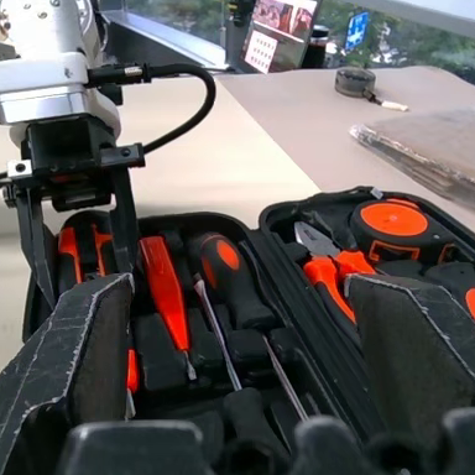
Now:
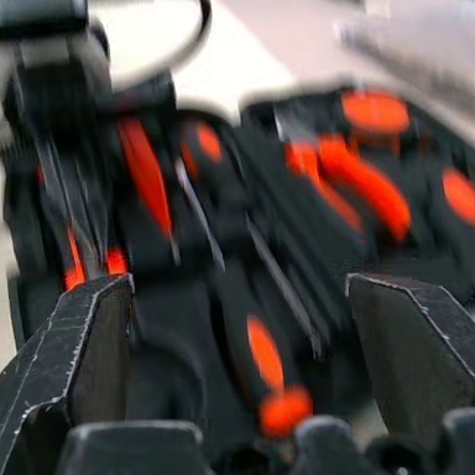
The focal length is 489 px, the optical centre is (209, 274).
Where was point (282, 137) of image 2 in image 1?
[301, 248]
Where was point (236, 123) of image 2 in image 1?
[255, 233]
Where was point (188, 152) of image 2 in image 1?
[208, 264]
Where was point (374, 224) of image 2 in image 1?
hidden
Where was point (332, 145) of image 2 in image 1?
[351, 256]
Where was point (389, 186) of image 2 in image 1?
hidden
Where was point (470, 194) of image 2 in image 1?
out of view
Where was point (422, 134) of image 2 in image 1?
[441, 241]
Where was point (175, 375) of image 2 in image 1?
out of view
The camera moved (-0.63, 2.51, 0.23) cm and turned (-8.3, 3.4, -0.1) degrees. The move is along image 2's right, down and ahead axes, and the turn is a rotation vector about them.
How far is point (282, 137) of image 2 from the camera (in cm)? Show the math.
Match in image 1: (301, 248)
Lens distortion: small
Without the rotation = (301, 248) rotated by (8.3, -3.4, 0.1) degrees = (273, 177)
Shift in y = 177 - 137 = 40 px
Pixels from centre = 177 - 274 = -97 px
Depth = (focal length * move down - pixels from centre * move ahead) / shift = (489 * 2.51 - (-97) * 0.23) / 40 = (1227.39 - (-22.31)) / 40 = 1249.7 / 40 = 31.2 cm
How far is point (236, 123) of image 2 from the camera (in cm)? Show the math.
Match in image 1: (255, 233)
Lens distortion: small
Without the rotation = (255, 233) rotated by (8.3, -3.4, 0.1) degrees = (227, 161)
Shift in y = 161 - 123 = 38 px
Pixels from centre = 161 - 274 = -113 px
Depth = (focal length * move down - pixels from centre * move ahead) / shift = (489 * 2.51 - (-113) * 0.23) / 38 = (1227.39 - (-25.99)) / 38 = 1253.38 / 38 = 33.0 cm
